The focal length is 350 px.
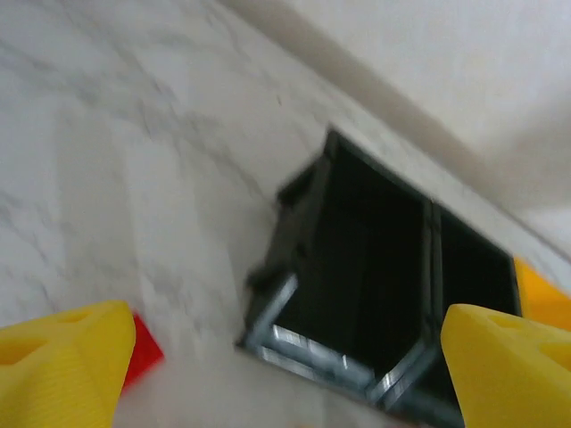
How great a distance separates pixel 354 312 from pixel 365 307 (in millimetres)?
13

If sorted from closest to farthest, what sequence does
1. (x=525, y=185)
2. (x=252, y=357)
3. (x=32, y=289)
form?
(x=32, y=289) < (x=252, y=357) < (x=525, y=185)

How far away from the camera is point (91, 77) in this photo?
28.5 cm

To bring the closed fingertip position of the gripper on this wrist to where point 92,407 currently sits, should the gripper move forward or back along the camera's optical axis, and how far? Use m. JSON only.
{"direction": "back", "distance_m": 0.018}

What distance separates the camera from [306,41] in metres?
0.443

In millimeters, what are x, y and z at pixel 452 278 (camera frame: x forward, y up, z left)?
(393, -75, -191)

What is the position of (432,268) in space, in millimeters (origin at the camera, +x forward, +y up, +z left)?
(279, -45, -119)

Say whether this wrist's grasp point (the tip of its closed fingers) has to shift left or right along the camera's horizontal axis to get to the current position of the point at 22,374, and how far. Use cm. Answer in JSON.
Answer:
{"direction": "left", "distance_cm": 4.6}

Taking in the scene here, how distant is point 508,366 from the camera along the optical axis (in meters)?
0.067

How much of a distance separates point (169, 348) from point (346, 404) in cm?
15.0

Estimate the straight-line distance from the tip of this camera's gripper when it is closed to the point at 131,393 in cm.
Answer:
16.6

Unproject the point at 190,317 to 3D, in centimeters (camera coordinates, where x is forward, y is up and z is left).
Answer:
(24.4, -7.4, 6.6)

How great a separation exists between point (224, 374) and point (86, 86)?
0.812ft

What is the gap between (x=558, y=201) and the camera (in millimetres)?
542

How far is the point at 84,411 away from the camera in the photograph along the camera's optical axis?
7.4 centimetres

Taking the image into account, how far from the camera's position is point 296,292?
0.708 feet

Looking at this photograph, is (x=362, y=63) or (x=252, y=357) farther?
(x=362, y=63)

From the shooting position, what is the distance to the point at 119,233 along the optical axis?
0.799ft

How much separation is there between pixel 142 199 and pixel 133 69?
0.129 metres

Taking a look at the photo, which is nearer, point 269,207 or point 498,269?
point 269,207

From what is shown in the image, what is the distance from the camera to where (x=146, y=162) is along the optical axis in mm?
278

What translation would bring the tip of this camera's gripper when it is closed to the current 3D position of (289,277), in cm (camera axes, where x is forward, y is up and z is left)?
(11.8, -1.0, -0.2)

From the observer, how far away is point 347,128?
1.449 ft

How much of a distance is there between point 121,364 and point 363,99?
46.8cm

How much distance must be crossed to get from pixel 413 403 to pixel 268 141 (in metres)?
0.266

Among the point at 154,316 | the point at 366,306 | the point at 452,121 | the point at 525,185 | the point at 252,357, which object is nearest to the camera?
the point at 154,316

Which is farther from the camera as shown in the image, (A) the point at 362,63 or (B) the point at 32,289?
(A) the point at 362,63
